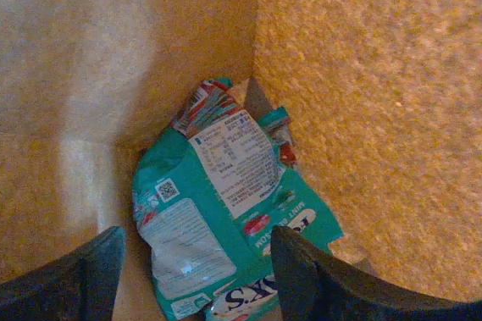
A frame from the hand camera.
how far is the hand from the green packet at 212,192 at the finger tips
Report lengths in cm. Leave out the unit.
8.5

